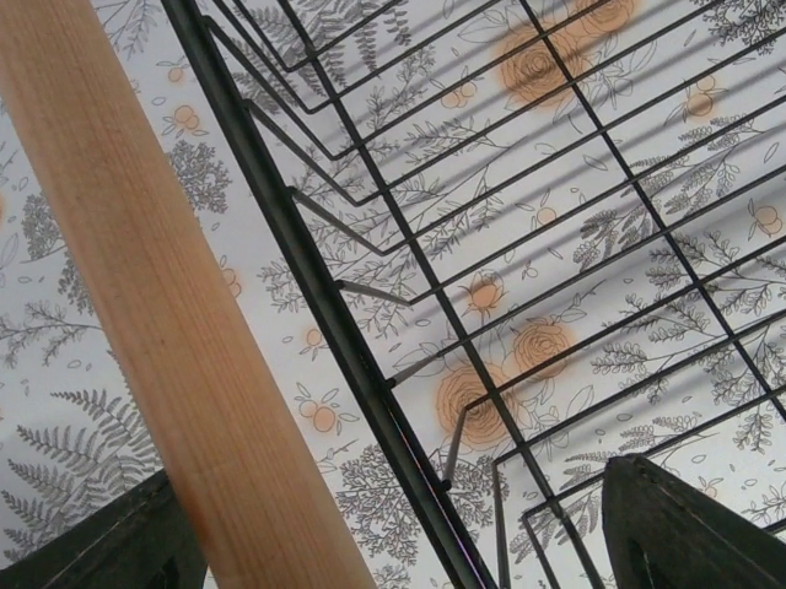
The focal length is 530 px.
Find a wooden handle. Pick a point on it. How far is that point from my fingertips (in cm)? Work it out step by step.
Where the fingertips would meet: at (406, 485), depth ≈ 9.5 cm
Wooden handle: at (254, 497), depth ≈ 7.3 cm
Forward = object depth - fingertip depth = 7.3 - 9.5 = -2.2 cm
Right of the fingertips ≈ -2.1 cm
Down from the fingertips ≈ -0.6 cm
Straight-line distance = √(forward² + right² + down²) = √((-2.2)² + (-2.1)² + (-0.6)²) = 3.1 cm
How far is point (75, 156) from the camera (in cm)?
8.0
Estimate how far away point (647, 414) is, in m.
0.247
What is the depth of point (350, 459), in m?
0.269
